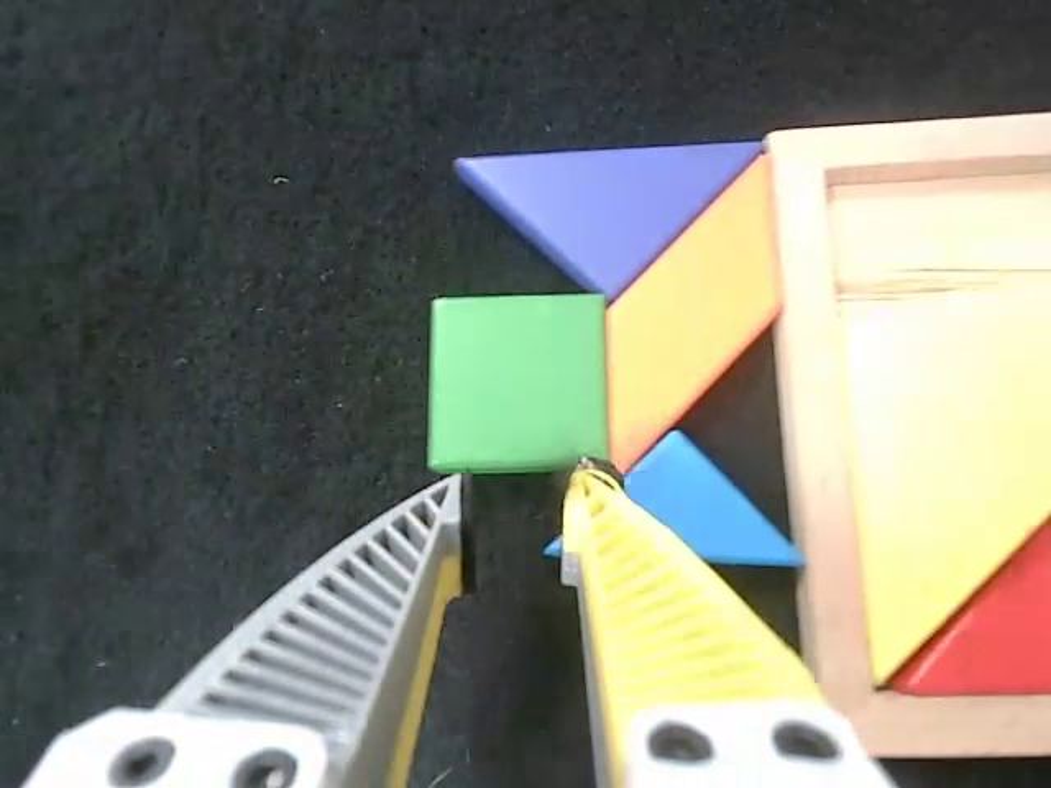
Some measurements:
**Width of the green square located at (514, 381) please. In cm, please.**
3.4 cm

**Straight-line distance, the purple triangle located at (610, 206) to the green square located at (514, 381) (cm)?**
4.3 cm

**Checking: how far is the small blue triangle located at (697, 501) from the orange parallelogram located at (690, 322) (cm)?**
3.5 cm

